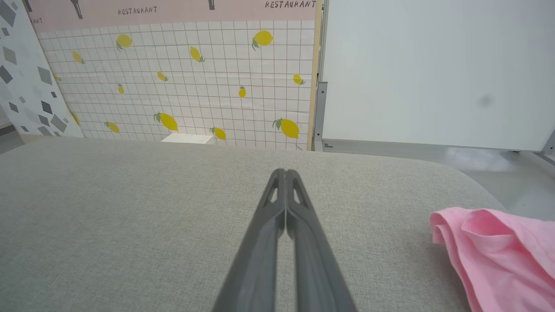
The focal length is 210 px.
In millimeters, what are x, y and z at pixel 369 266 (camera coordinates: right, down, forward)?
(96, 118, 224)

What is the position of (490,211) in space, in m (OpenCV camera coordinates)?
(0.186, 0.050, 0.182)

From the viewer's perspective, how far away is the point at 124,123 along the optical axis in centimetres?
108.6

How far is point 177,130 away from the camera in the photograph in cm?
105.3

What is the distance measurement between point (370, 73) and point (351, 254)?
87.0 cm

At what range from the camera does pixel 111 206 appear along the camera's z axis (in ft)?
0.98

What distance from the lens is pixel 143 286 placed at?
0.678 ft

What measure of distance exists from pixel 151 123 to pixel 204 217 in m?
0.97

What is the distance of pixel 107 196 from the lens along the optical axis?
1.043 ft

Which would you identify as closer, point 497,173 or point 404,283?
point 404,283

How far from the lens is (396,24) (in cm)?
80.3

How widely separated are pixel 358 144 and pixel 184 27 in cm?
93.6

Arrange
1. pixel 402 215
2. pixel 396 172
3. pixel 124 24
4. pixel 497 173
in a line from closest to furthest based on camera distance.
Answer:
pixel 402 215, pixel 396 172, pixel 124 24, pixel 497 173

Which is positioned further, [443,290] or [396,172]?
[396,172]

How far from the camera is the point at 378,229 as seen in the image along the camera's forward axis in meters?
0.27

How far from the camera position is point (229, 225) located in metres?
0.27

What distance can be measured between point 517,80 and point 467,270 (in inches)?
43.77
